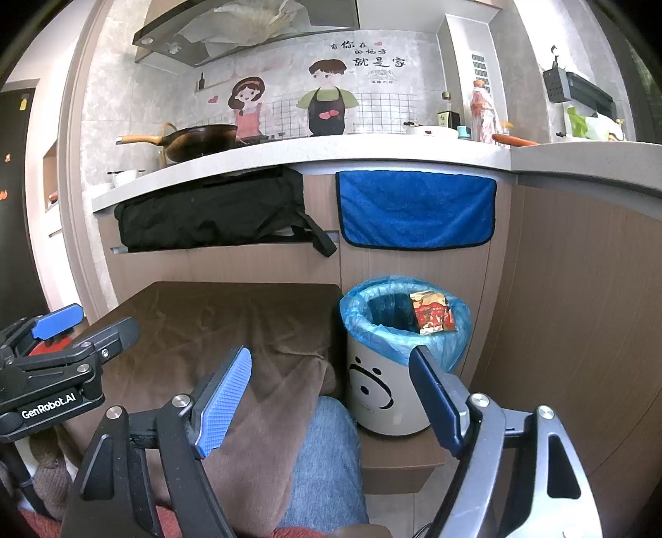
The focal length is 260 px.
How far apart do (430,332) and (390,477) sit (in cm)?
35.7

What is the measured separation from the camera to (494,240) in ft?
1.67

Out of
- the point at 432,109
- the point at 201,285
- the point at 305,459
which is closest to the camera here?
the point at 305,459

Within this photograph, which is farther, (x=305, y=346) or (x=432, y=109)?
(x=432, y=109)

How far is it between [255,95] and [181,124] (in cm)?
45.6

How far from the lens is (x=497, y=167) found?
1.395 ft

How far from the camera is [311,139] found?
0.47m

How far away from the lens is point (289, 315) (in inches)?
18.84

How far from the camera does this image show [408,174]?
0.48m

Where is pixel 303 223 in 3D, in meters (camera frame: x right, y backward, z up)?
(-0.055, -0.539, 0.125)

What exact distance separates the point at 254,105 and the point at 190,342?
108.9 centimetres

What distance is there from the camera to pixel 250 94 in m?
0.93

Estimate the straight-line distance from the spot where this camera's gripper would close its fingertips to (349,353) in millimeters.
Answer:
358

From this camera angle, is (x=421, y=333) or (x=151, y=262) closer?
(x=421, y=333)

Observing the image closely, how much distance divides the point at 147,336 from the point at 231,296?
0.22 m

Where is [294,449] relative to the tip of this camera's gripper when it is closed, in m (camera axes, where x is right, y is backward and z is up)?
(-0.036, -0.091, -0.137)

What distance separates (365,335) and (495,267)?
392mm

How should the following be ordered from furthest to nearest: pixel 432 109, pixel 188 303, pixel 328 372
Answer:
pixel 432 109 → pixel 188 303 → pixel 328 372

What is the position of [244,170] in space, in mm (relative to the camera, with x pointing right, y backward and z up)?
(-200, -542, 263)

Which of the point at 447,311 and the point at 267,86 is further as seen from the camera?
the point at 267,86

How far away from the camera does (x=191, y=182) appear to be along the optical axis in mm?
568

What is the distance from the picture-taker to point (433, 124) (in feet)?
2.86

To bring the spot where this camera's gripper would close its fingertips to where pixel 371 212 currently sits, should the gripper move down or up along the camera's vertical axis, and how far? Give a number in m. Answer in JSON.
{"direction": "up", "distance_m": 0.181}

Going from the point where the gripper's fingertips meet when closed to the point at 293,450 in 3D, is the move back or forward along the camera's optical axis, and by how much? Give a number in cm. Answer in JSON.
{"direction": "forward", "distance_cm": 9.0}

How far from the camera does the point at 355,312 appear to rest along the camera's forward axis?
45.5 cm

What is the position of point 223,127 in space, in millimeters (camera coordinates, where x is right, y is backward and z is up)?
(-385, -751, 560)

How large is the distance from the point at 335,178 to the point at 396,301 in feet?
1.00
